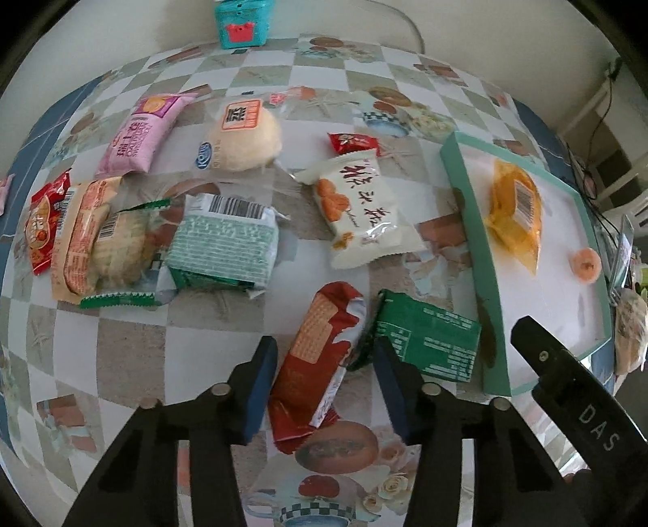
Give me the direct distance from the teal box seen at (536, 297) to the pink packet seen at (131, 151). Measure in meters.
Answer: Roughly 0.387m in a straight line.
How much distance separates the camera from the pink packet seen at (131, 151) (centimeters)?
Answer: 13.6cm or so.
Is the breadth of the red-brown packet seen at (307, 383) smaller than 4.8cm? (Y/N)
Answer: Y
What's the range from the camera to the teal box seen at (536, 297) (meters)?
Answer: Maybe 0.178m.
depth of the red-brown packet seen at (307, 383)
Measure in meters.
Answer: I'd estimate 0.101m.
